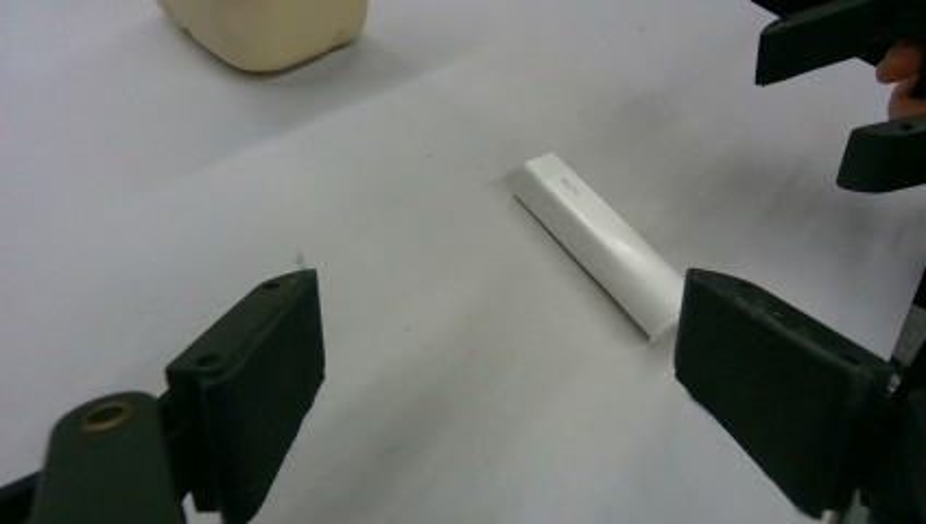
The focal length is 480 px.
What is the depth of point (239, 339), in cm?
7.2
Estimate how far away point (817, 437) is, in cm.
6.6
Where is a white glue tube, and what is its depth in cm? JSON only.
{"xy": [627, 267], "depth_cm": 18.1}
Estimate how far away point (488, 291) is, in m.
0.187
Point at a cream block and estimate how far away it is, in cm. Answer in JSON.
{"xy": [265, 36], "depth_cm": 20.6}
